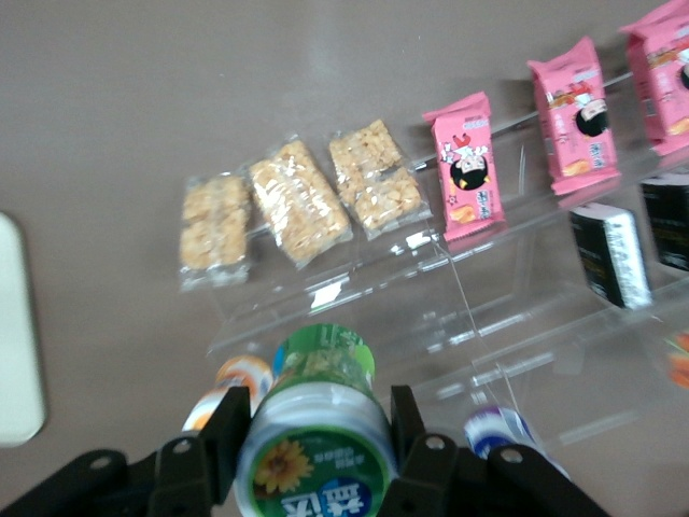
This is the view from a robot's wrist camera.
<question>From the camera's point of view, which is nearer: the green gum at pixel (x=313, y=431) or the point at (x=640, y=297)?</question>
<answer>green gum at pixel (x=313, y=431)</answer>
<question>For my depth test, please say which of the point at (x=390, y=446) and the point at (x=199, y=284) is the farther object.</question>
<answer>point at (x=199, y=284)</answer>
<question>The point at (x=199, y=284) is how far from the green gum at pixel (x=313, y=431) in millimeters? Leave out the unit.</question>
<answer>299</answer>
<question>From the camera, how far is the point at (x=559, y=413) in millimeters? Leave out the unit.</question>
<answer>482</answer>
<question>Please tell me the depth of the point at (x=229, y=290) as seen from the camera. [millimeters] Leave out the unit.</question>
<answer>450</answer>
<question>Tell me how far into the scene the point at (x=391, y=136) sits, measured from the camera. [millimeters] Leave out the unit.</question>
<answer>401</answer>
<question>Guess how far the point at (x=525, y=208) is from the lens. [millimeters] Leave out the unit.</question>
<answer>435</answer>
